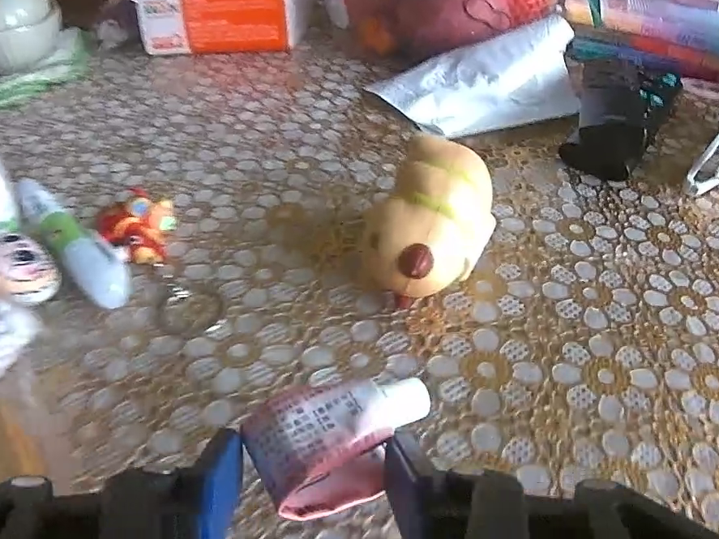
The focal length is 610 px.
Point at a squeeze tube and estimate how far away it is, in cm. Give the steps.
Location: (329, 439)
Edge pixels: (322, 386), (367, 501)
Size in pixels = √((367 - 322)² + (501 - 386)²) = 123 px
Physical size ≈ 3.0 cm
Depth = focal length × physical size / size in pixels = 610 × 3.0 / 123 = 14.9 cm
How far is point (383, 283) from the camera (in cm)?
23.7
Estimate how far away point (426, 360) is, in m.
0.23
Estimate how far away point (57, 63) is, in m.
0.48
